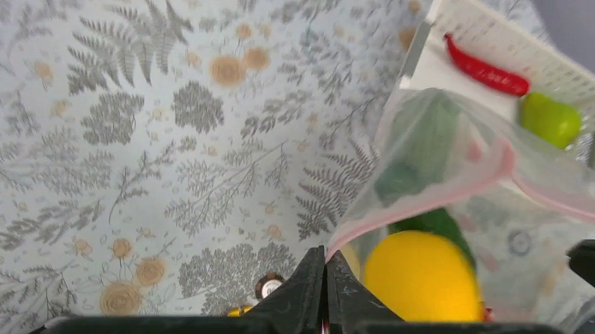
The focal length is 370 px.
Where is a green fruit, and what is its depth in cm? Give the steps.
Pixel: (551, 117)
Edge pixels: (522, 105), (577, 133)
Size in pixels = sqrt((577 - 522)**2 + (133 - 105)**2) = 62 px
Real size ~ 8.3 cm
Distance = focal length * real size / size in pixels = 370 * 8.3 / 62 = 49.5 cm
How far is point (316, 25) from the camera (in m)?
0.49
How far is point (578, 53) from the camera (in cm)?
60.0
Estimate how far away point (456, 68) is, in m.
0.54
